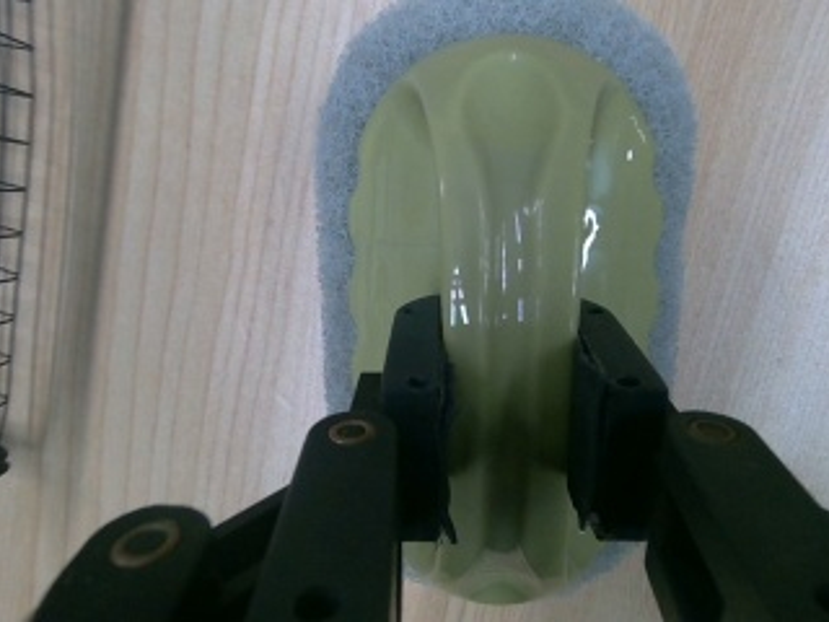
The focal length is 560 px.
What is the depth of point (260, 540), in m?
0.068
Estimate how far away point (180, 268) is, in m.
0.170
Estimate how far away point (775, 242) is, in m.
0.153
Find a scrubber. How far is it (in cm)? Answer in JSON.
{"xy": [506, 138], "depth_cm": 8.6}
